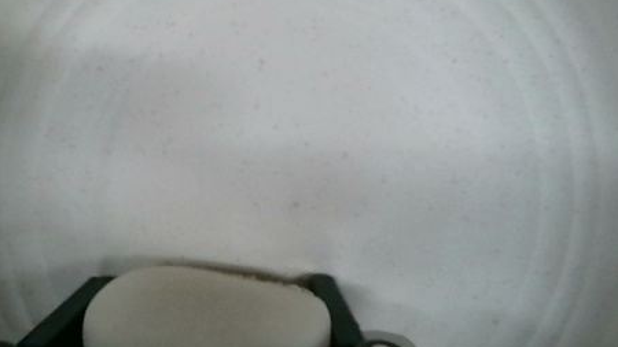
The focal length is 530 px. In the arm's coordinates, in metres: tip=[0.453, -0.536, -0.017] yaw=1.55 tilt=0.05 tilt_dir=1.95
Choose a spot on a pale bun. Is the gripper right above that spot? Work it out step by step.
Pale bun: at (205, 339)
Where the gripper would land: (209, 319)
Gap right in the image ≈ 0.001 m
Gap up in the image ≈ 0.016 m (as if seen from straight overhead; perspective puts the point's pixel below the landing spot)
Image right, in the arm's axes = (cos(yaw), sin(yaw)) = (cos(1.55), sin(1.55)) = (0.021, 1.000)
Image up, in the arm's axes = (-sin(yaw), cos(yaw)) = (-1.000, 0.021)
Move = gap right * image right + gap up * image up = 0.001 * (0.021, 1.000) + 0.016 * (-1.000, 0.021) = (-0.016, 0.001) m
Target = tip + move = (0.453, -0.536) + (-0.016, 0.001) = (0.437, -0.535) m
Length of the move = sqrt((-0.016)^2 + 0.001^2) = 0.016 m
Lined up (within 0.02 m)? 0.016 < 0.02, so yes
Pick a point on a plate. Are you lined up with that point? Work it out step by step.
Plate: at (280, 58)
Where the gripper would land: (209, 319)
Gap right in the image ≈ 0.021 m
Gap up in the image ≈ 0.079 m
Image right, in the arm's axes = (cos(yaw), sin(yaw)) = (cos(1.55), sin(1.55)) = (0.021, 1.000)
Image up, in the arm's axes = (-sin(yaw), cos(yaw)) = (-1.000, 0.021)
Move = gap right * image right + gap up * image up = 0.021 * (0.021, 1.000) + 0.079 * (-1.000, 0.021) = (-0.079, 0.023) m
Target = tip + move = (0.453, -0.536) + (-0.079, 0.023) = (0.374, -0.513) m
Length of the move = sqrt((-0.079)^2 + 0.023^2) = 0.082 m
Lined up (within 0.02 m)? 0.082 >= 0.02, so no
